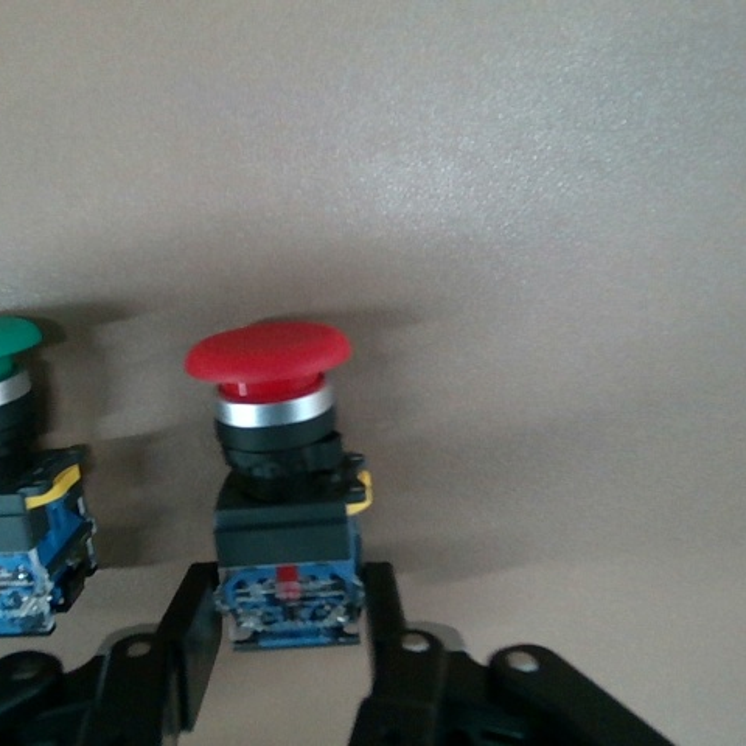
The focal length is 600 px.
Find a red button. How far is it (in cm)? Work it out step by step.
Location: (274, 361)
Opposite edges: (185, 362), (344, 362)
Size in the image = 344 − 185 = 159 px
True size ≈ 3.7 cm
Distance from the camera = focal length × true size ÷ size in the image = 600 × 3.7 ÷ 159 = 14.0 cm
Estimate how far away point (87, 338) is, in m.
0.17
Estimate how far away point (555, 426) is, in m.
0.17
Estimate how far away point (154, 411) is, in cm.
17.0
